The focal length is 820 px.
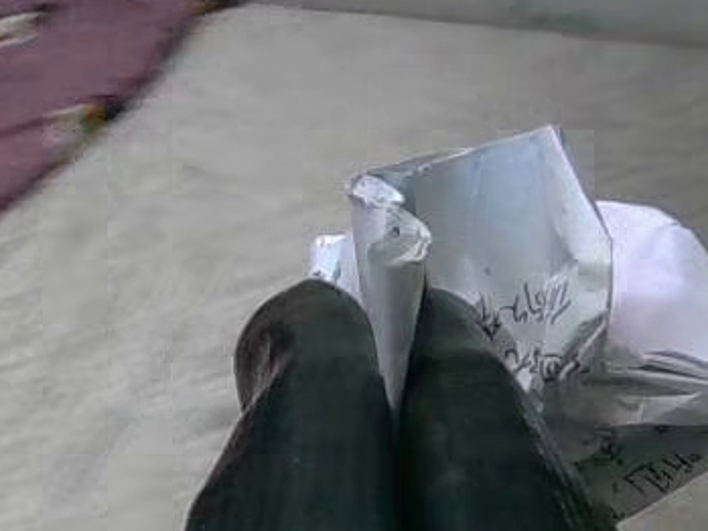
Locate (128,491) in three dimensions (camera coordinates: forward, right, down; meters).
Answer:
(0.545, -0.152, 0.153)

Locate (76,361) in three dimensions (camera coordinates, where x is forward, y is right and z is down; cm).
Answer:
(64.5, -22.2, 7.7)

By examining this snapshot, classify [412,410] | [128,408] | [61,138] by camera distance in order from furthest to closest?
[61,138] → [128,408] → [412,410]

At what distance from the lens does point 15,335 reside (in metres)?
0.67

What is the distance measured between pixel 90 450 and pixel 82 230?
0.29 metres

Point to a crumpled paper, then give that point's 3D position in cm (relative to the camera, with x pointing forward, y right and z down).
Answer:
[567, 313], at (10.7, 2.7, 0.6)

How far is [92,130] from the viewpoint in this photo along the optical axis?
3.113 ft

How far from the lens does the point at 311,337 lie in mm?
72

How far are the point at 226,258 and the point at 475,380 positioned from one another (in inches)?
27.85

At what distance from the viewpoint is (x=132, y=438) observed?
0.58 metres

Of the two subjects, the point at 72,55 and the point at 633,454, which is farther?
the point at 72,55

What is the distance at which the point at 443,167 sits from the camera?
11.0 centimetres

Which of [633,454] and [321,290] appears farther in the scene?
[633,454]

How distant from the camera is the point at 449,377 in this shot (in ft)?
0.23

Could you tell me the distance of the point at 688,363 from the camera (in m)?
0.11

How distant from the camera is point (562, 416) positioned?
0.11m

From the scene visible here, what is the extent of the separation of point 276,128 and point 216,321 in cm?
35.1

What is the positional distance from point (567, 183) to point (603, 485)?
42 millimetres
